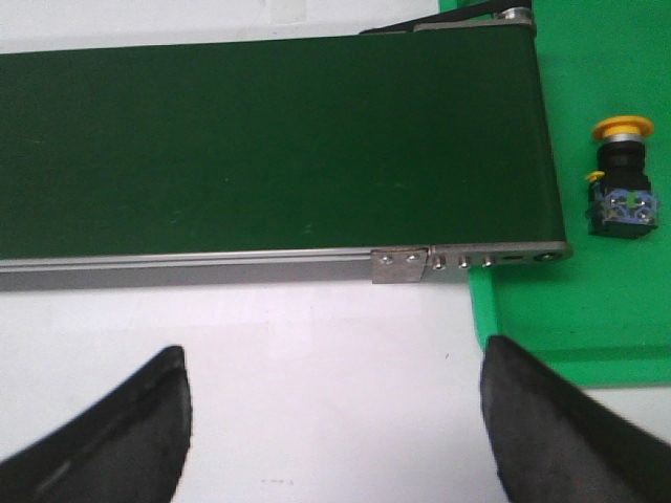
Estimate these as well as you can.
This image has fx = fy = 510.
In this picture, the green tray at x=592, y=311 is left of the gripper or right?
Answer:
right
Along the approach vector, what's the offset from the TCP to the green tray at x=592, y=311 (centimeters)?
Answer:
20.2 cm
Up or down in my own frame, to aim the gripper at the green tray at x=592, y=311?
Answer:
down
